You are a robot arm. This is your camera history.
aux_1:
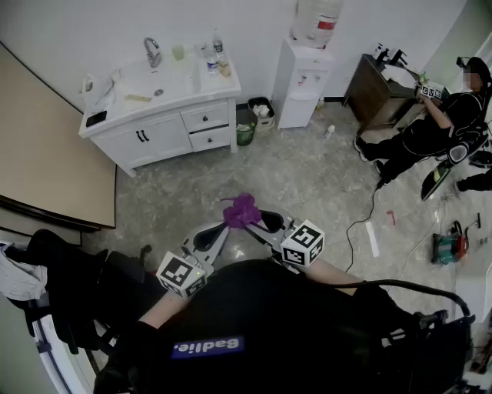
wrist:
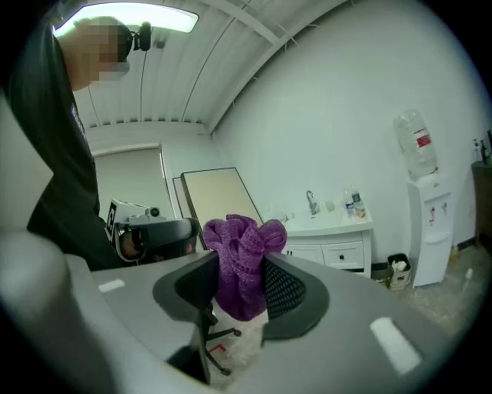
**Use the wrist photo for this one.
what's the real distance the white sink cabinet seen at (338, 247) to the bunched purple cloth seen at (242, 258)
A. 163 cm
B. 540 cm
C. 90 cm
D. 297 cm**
C. 90 cm

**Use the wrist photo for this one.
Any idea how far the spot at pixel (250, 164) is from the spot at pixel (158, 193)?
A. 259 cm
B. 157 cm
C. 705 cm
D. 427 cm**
B. 157 cm

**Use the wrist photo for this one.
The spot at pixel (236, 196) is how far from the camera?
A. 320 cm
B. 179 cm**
B. 179 cm

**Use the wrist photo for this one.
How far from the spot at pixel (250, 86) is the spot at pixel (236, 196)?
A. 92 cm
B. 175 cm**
B. 175 cm

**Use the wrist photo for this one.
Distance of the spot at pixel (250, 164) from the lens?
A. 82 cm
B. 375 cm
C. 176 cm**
C. 176 cm

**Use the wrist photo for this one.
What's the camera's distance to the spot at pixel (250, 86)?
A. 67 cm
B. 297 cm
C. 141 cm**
C. 141 cm

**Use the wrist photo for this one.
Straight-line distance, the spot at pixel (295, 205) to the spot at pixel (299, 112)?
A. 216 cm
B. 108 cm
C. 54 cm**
B. 108 cm

